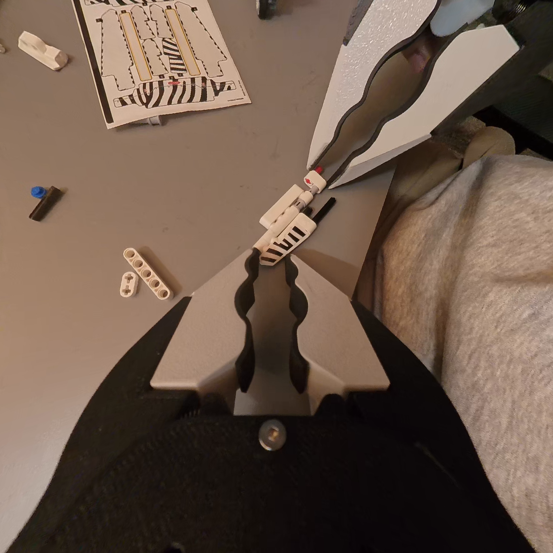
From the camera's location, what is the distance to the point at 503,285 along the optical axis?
0.130m

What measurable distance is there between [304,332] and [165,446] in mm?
49

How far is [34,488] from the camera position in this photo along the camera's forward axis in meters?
0.116

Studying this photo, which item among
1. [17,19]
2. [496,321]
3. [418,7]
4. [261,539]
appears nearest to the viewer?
[261,539]

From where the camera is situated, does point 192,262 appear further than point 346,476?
Yes

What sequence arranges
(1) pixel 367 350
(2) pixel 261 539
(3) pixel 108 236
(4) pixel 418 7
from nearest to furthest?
(2) pixel 261 539 < (1) pixel 367 350 < (4) pixel 418 7 < (3) pixel 108 236

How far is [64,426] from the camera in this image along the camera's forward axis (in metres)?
0.123

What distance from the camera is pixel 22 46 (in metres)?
0.169

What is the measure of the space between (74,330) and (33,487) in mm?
76

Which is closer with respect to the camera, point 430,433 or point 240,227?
point 430,433

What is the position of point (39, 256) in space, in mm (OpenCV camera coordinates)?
(-144, -12, 141)

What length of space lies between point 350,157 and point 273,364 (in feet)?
0.461

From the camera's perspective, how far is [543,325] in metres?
0.117

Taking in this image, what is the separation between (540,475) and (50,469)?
0.237 metres

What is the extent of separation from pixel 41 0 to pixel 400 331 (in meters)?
0.380

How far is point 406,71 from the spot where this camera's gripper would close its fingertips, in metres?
0.213

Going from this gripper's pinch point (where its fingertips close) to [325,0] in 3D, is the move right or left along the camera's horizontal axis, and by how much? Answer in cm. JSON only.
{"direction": "right", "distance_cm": 4.6}

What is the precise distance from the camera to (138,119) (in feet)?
0.536

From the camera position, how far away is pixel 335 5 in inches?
8.55

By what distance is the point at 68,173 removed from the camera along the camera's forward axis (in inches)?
6.08

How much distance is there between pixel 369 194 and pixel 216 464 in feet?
0.601

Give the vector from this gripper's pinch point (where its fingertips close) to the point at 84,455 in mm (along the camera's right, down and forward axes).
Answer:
(-41, 53, -103)

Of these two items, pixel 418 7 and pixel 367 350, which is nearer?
pixel 367 350

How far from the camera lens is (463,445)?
0.171 ft

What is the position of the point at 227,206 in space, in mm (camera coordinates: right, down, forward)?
(-34, -49, 162)

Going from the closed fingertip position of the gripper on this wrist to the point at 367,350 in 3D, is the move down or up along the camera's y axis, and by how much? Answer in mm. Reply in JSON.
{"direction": "down", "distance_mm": 38}

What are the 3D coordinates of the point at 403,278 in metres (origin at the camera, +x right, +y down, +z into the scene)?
(0.100, 0.001, 0.183)
